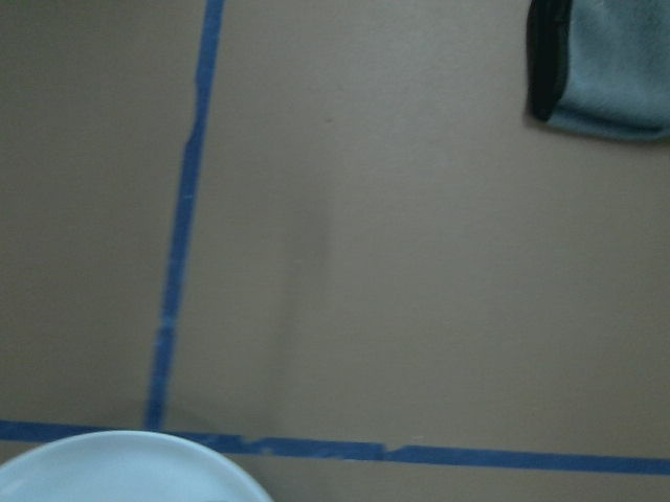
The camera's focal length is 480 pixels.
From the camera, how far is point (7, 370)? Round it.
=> I'd say 25 cm.
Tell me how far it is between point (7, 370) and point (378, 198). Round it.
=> 22 cm or so.
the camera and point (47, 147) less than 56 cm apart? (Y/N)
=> Y.
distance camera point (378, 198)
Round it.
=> Its depth is about 29 cm.
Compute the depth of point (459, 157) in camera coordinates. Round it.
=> The camera is 30 cm from point (459, 157).
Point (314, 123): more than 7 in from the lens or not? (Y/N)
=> Y.
